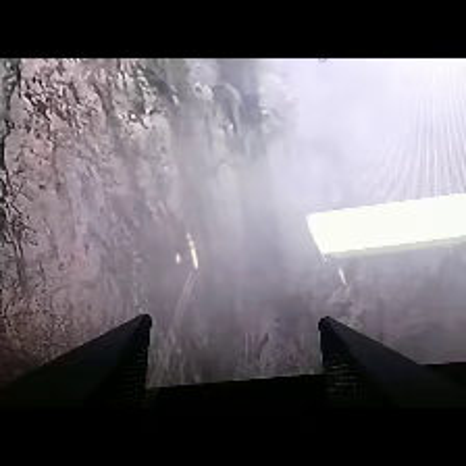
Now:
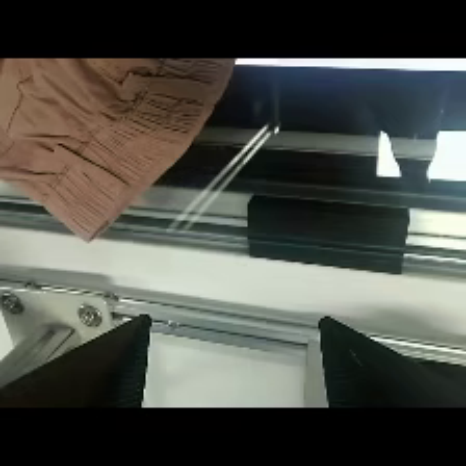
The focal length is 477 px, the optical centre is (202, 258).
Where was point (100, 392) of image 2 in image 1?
on the gripper
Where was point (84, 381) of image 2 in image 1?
on the gripper
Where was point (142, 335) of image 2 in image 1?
on the gripper
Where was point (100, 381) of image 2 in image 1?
on the gripper
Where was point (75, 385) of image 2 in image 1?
on the gripper
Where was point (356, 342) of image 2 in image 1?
on the gripper
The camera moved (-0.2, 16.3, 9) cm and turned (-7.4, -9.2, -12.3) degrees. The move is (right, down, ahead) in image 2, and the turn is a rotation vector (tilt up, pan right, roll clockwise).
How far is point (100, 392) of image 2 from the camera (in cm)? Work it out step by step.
Match in image 1: it moves with the camera, so can't triangulate
Depth ≈ 12.1 cm
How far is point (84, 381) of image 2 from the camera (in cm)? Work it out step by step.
Match in image 1: it moves with the camera, so can't triangulate
Depth ≈ 11.1 cm
